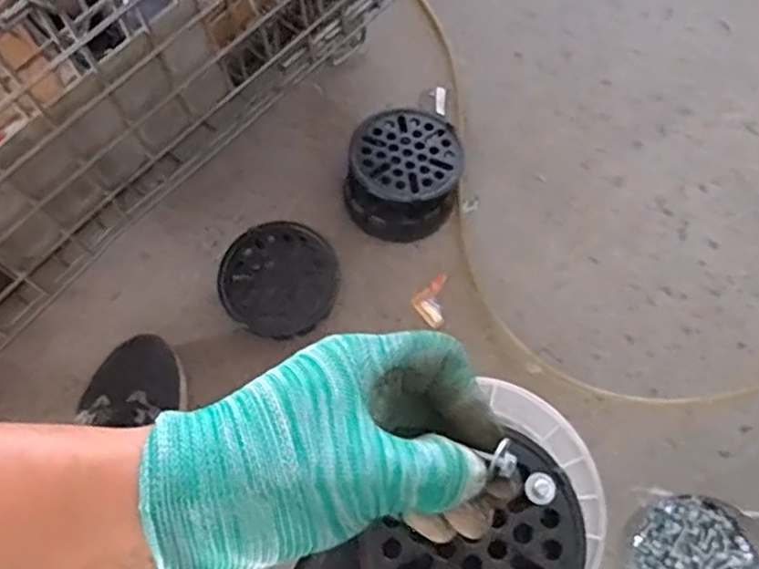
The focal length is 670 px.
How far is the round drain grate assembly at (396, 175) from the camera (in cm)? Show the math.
Edge pixels: (403, 107), (403, 243)
Real size: about 16.1 cm
Size in the image = 243 - 107 = 136 px
Depth = focal length * real size / size in the image = 670 * 16.1 / 136 = 79.3 cm
